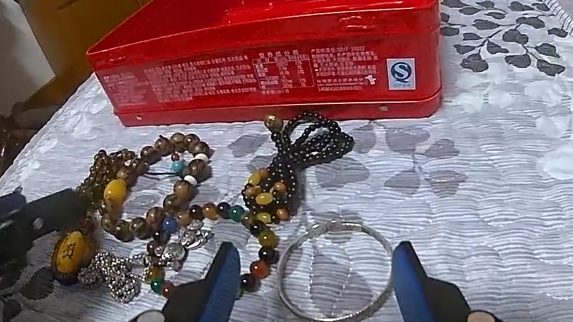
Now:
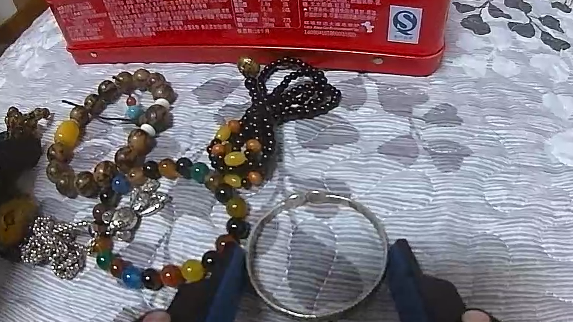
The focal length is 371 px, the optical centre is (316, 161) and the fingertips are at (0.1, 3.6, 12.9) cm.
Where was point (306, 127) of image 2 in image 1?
[324, 170]
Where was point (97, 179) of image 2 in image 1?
[150, 222]
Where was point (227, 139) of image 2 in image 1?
[258, 184]
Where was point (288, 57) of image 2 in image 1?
[306, 112]
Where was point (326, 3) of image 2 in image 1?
[333, 63]
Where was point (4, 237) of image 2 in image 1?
[66, 268]
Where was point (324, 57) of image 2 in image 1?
[337, 110]
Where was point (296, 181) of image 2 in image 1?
[316, 214]
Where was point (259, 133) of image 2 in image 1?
[283, 177]
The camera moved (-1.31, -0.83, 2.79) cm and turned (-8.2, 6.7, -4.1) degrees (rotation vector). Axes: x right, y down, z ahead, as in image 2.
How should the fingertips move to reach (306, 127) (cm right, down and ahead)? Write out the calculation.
In image 1: (324, 170)
Lens distortion: small
With the camera's turn undone = (324, 170) rotated by (8.2, -6.7, 4.1) degrees = (282, 116)
Parallax in x = 282 - 306 = -24 px
Pixels from centre = 282 - 316 = -34 px
Depth = (focal length * move right - pixels from centre * move ahead) / parallax = (371 * (-1.31) - (-34) * 2.79) / (-24) = (-486.01 - (-94.86)) / (-24) = -391.15 / (-24) = 16.3 cm
Right of the camera = (x - centre x) * depth / focal length = (306 - 316) * 16.3 / 371 = -0.4 cm
Down from the camera = (y - centre y) * depth / focal length = (127 - 161) * 16.3 / 371 = -1.5 cm
From the fingertips = (right, down, depth) - fingertips = (-0.4, -1.5, 16.3) - (0.1, 3.6, 12.9) = (-0.5, -5.1, 3.4) cm
Would closing now pinch that exact spot? no
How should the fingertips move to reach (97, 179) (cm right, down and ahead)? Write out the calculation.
In image 1: (150, 222)
Lens distortion: too large to triangulate
Estimated depth ≈ 14.2 cm
Right of the camera ≈ -9.6 cm
Down from the camera ≈ 0.8 cm
From the fingertips = (right, down, depth) - fingertips = (-9.6, 0.8, 14.2) - (0.1, 3.6, 12.9) = (-9.7, -2.8, 1.3) cm
Would closing now pinch that exact spot? no
